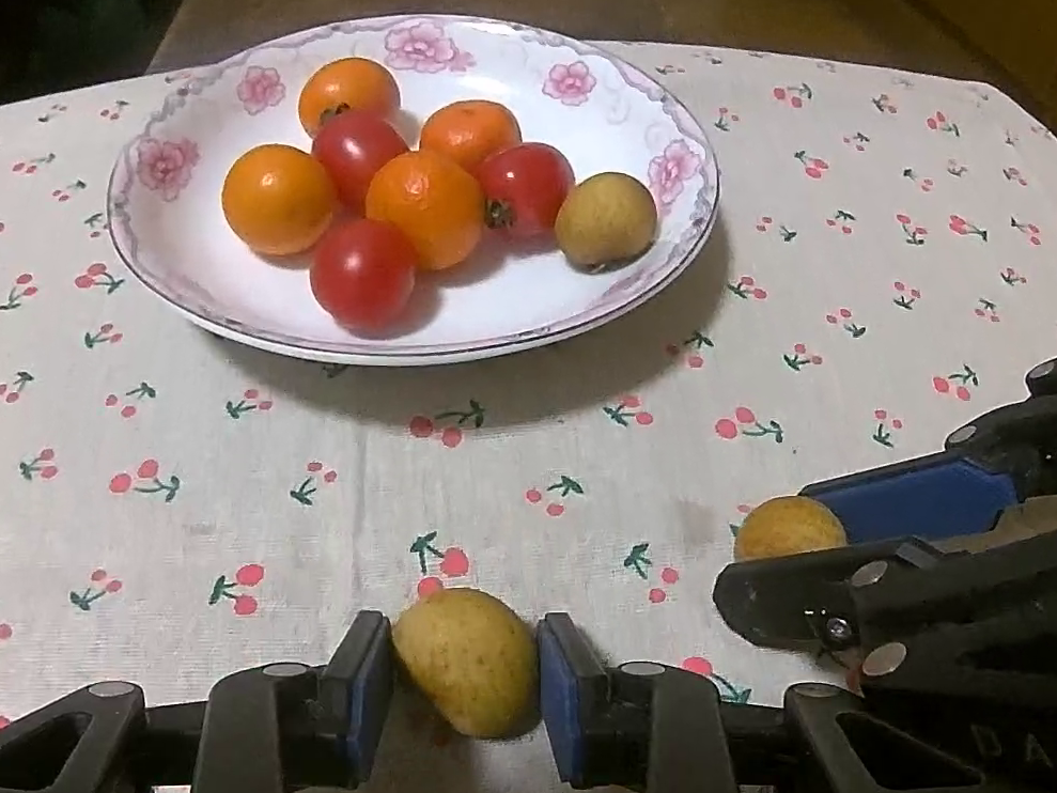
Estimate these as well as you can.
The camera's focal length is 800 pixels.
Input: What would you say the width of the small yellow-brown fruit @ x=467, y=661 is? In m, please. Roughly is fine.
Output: 0.03 m.
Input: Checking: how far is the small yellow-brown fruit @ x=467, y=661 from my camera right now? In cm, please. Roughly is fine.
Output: 14 cm.
